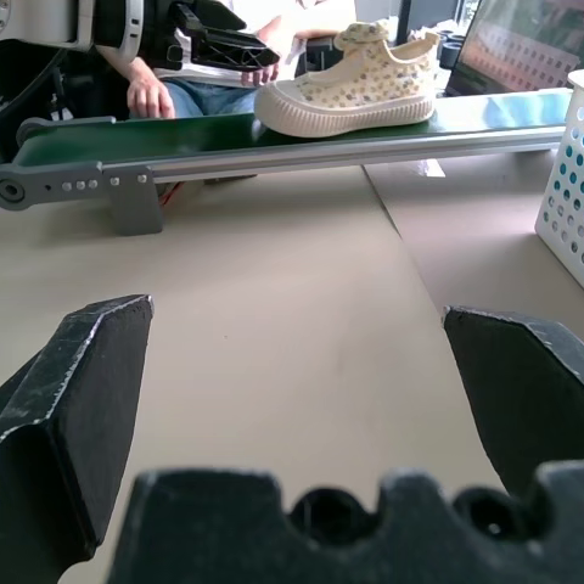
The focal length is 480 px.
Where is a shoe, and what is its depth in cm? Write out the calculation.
Location: (381, 85)
Edges: (258, 92), (435, 65)
Span in pixels = sqrt((435 - 258)^2 + (92 - 65)^2) = 179 px
Physical span ≈ 15.9 cm
Depth = focal length * physical span / span in pixels = 480 * 15.9 / 179 = 42.6 cm
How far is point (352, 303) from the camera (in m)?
0.336
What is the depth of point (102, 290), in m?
0.363
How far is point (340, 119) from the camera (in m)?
0.413
